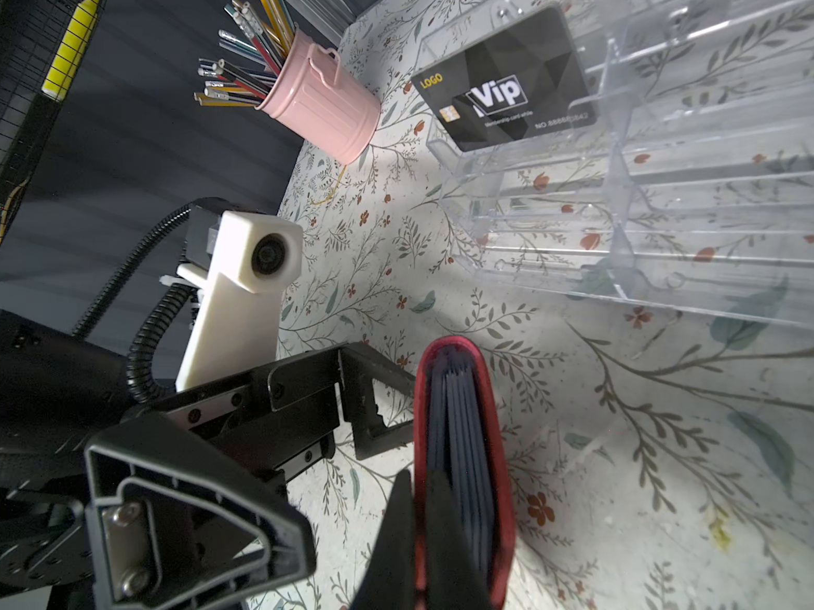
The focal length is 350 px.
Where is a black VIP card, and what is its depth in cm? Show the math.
Location: (501, 92)
Edges: (484, 38), (519, 139)
Size in the image = sqrt((519 - 484)^2 + (139 - 38)^2) = 107 px
True size ≈ 5.0 cm
Distance = focal length * true size / size in the image = 350 * 5.0 / 107 = 16.4 cm
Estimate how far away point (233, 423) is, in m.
0.156
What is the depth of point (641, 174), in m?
0.186
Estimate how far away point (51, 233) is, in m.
0.466
